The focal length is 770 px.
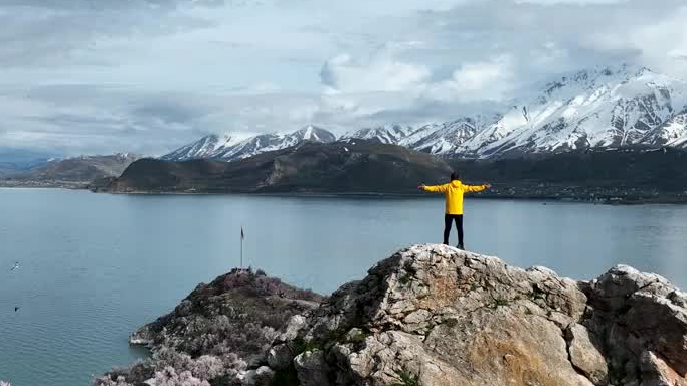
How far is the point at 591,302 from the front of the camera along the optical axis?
13961 millimetres

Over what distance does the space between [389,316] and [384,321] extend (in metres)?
0.12

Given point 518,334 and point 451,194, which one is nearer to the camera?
point 518,334

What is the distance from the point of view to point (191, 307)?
56.8 metres

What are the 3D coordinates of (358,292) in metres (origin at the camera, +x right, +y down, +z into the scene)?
(0.28, 1.85, 14.28)

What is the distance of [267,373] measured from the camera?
562 inches

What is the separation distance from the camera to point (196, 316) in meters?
54.0

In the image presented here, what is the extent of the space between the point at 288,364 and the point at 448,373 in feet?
11.3

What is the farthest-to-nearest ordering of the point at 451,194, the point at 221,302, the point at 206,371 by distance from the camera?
the point at 221,302
the point at 206,371
the point at 451,194

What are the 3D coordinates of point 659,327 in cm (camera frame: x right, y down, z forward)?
(509, 218, 1254)

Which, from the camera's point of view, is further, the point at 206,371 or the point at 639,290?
the point at 206,371

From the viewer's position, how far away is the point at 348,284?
15.3m

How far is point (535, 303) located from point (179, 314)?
153 ft

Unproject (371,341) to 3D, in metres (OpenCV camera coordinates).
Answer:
(0.45, 2.41, 12.50)

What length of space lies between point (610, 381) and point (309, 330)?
5.25 metres

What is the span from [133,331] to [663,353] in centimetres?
5083

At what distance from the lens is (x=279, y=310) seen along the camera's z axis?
169 feet

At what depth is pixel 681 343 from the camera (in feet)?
40.4

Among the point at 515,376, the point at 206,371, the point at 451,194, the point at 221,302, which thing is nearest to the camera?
the point at 515,376

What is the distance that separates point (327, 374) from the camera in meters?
13.2

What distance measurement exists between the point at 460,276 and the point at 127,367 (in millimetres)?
31775

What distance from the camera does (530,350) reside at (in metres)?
12.4

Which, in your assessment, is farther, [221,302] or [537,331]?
[221,302]
